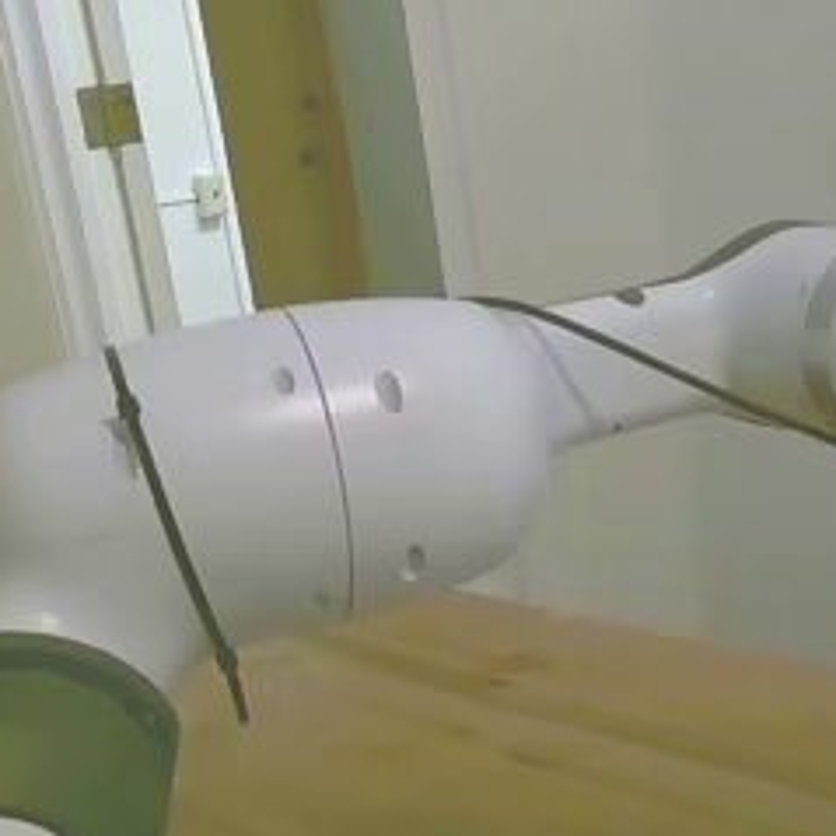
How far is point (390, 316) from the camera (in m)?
0.460
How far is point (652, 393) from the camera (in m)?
0.608
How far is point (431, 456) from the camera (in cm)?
44.1
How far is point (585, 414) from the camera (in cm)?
59.0
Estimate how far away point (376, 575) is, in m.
0.447
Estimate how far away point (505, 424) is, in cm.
46.0
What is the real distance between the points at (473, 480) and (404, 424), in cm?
3.1
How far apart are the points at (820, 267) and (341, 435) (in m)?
0.237
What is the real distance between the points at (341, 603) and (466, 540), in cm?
4.8
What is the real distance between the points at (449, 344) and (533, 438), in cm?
4.8
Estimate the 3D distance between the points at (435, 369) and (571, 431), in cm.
14.9
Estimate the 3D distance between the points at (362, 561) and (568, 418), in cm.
16.5
